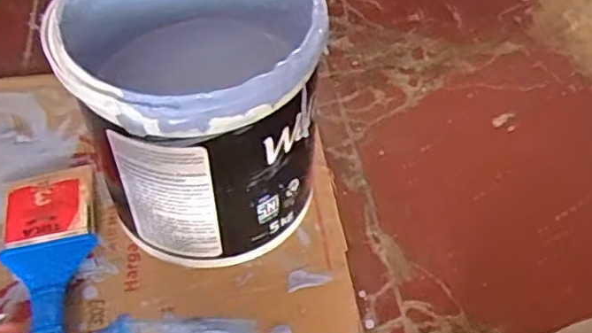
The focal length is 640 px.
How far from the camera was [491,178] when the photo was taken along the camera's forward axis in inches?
22.60

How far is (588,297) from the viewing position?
499 mm

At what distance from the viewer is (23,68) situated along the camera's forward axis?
658 mm

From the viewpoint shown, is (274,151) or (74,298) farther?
(74,298)

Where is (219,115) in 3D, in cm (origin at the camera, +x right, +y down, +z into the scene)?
(-4.5, -3.0, 37.1)

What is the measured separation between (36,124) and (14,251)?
153 millimetres

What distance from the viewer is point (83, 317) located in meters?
0.48

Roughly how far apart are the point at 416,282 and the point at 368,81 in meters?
0.24

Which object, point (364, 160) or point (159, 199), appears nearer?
point (159, 199)

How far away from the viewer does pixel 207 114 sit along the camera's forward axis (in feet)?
1.21

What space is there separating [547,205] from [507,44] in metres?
0.22

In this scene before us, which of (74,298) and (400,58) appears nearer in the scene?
(74,298)

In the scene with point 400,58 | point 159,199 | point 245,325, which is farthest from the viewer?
point 400,58

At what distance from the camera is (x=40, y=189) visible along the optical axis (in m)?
0.53

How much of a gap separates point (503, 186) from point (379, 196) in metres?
0.11

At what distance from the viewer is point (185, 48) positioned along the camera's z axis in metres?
0.53

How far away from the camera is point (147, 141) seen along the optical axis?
0.39 m

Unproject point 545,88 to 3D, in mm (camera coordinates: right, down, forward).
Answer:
(252, -79, 651)

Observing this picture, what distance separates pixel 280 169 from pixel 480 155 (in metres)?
0.23

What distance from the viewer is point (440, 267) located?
0.52 meters

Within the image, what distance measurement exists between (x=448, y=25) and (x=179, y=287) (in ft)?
1.41

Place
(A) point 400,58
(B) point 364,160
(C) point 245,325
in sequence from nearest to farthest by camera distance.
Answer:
(C) point 245,325 < (B) point 364,160 < (A) point 400,58

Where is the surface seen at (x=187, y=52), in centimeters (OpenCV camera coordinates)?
(-9.0, -9.4, 52.6)
